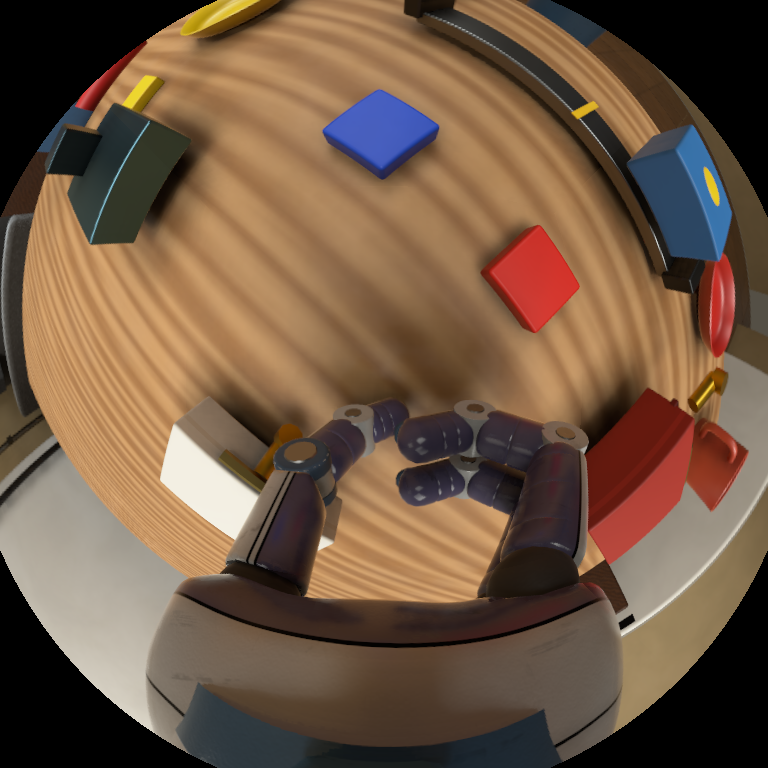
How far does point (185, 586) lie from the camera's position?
2.3cm

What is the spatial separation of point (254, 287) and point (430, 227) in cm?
9.1

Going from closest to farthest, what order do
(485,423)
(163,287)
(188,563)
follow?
(485,423)
(163,287)
(188,563)

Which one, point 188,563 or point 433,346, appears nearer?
point 433,346

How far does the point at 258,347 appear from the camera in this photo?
123 millimetres

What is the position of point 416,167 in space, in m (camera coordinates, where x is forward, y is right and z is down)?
(0.086, 0.015, -0.101)

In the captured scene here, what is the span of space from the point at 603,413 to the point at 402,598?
1.026 ft

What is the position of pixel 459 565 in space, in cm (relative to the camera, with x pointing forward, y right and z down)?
(20.4, 7.7, 18.6)

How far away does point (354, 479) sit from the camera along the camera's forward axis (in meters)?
0.16

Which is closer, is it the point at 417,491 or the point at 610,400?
the point at 417,491

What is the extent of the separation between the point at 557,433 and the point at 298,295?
12.2cm

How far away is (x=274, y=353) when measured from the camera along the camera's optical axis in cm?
12.4

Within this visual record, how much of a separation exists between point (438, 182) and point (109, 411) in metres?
0.35

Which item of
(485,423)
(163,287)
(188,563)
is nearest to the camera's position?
(485,423)

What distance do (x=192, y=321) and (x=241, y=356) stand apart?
0.04m

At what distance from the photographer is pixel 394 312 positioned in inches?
4.52

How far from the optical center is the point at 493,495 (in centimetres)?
8.2

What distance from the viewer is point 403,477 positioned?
0.09m

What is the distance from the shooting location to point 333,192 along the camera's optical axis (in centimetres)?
9.2

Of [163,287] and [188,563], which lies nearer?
[163,287]

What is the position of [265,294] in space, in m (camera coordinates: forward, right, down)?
(0.112, -0.060, -0.045)

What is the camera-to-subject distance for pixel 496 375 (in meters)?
0.12
